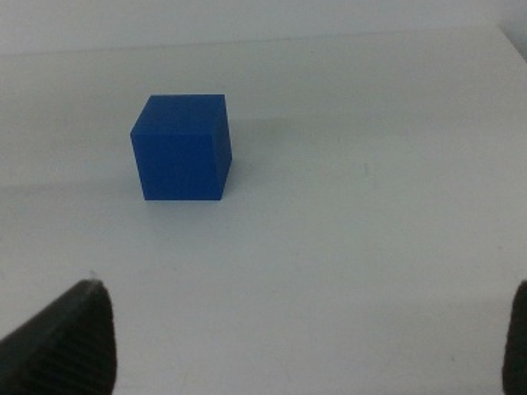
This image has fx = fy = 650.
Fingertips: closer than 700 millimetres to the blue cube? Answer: Yes
